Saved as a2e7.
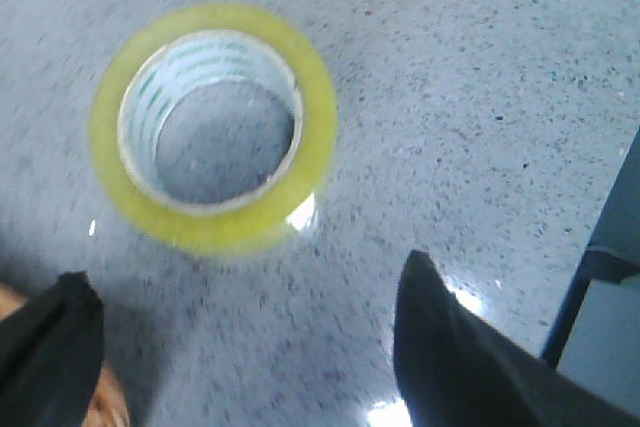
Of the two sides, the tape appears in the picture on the left.
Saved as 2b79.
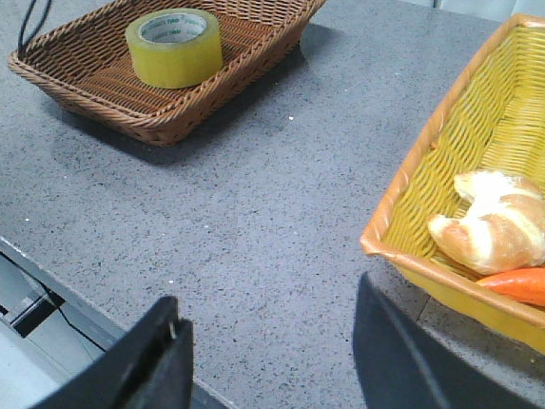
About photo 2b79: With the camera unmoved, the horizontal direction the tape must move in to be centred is right.
